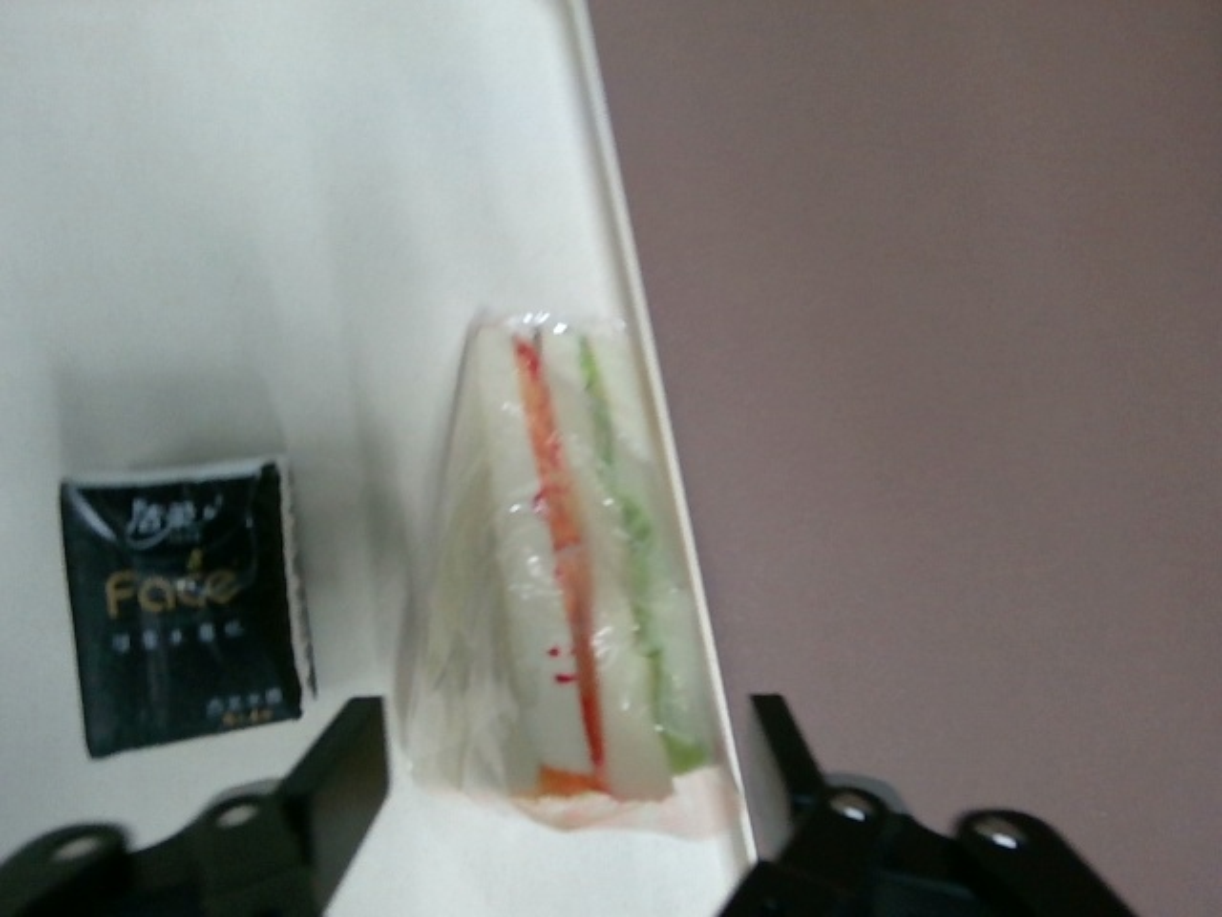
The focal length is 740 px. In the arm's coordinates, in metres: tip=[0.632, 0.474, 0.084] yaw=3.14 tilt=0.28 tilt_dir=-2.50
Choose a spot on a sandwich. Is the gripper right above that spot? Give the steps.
Sandwich: at (564, 612)
Going straight down, the gripper lands at: (548, 663)
Error right in the picture ≈ 0.006 m
Error up in the picture ≈ 0.013 m
Picture right, in the arm's axes = (cos(yaw), sin(yaw)) = (cos(3.14), sin(3.14)) = (-1.000, 0.002)
Picture up, in the arm's axes = (-sin(yaw), cos(yaw)) = (-0.002, -1.000)
Move = error right × picture right + error up × picture up = 0.006 × (-1.000, 0.002) + 0.013 × (-0.002, -1.000) = (-0.006, -0.013) m
New position = tip + move = (0.632, 0.474) + (-0.006, -0.013) = (0.626, 0.461) m
Length of the move = √((-0.006)² + (-0.013)²) = 0.014 m
Lined up (within 0.02 m)? 0.014 < 0.02, so yes
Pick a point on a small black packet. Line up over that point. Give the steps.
Small black packet: at (182, 602)
Going straight down, the gripper lands at: (548, 663)
Error right in the picture ≈ -0.095 m
Error up in the picture ≈ 0.019 m
Picture right, in the arm's axes = (cos(yaw), sin(yaw)) = (cos(3.14), sin(3.14)) = (-1.000, 0.002)
Picture up, in the arm's axes = (-sin(yaw), cos(yaw)) = (-0.002, -1.000)
Move = error right × picture right + error up × picture up = -0.095 × (-1.000, 0.002) + 0.019 × (-0.002, -1.000) = (0.095, -0.019) m
New position = tip + move = (0.632, 0.474) + (0.095, -0.019) = (0.727, 0.455) m
Length of the move = √(0.095² + (-0.019)²) = 0.097 m
Lined up before the move (within 0.02 m)? 0.097 ≥ 0.02, so no
